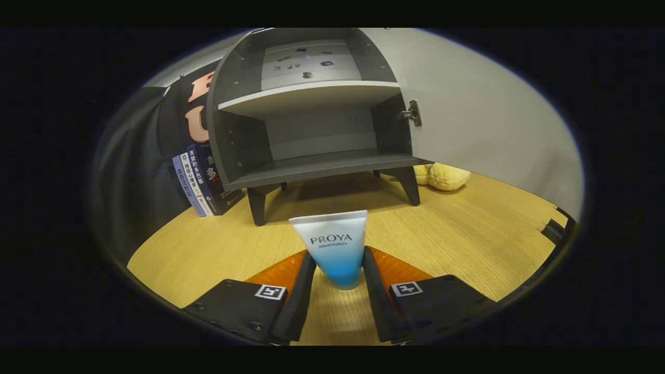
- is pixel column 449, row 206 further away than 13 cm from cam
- Yes.
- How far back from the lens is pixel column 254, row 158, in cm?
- Roughly 46.4 cm.
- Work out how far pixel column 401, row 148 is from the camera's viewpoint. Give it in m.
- Around 0.434 m.
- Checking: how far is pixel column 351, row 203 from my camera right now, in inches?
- 17.5 in or so.
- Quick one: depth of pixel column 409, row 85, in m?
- Approximately 0.262 m.
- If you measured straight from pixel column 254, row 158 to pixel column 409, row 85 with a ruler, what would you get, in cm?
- I get 47.0 cm.
